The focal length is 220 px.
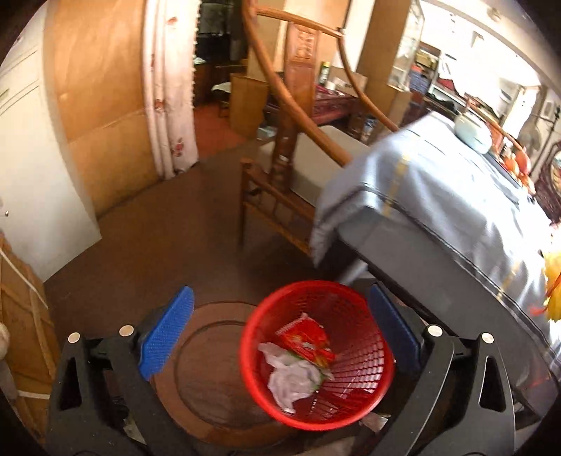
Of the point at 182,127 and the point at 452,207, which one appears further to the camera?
the point at 182,127

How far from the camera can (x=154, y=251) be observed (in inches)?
35.58

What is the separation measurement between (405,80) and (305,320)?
370.5 centimetres

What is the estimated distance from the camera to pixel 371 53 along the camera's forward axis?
1692 millimetres

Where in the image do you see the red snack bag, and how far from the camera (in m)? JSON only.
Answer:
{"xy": [305, 342], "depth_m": 0.315}

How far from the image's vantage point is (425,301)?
19.4cm

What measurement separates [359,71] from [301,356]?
2694 mm

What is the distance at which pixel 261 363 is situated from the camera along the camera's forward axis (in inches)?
11.31

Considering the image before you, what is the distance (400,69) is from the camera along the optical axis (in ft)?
6.276

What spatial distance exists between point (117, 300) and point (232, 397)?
28.63 inches

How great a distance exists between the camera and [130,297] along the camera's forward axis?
71.7 centimetres

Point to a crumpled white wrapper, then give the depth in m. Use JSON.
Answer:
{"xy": [292, 380], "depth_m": 0.255}

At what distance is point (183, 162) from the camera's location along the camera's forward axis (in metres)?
1.401

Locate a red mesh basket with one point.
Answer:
(354, 315)

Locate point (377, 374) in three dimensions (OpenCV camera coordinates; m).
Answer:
(0.135, 0.210, 0.227)

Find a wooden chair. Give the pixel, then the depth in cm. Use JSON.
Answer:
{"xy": [290, 147], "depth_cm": 54.2}

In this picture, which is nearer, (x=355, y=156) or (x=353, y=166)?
(x=353, y=166)

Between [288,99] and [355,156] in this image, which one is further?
[355,156]

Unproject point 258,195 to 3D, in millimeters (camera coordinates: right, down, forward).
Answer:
(-82, -103, 776)

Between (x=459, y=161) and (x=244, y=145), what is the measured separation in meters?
1.738

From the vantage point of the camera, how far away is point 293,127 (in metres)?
0.495
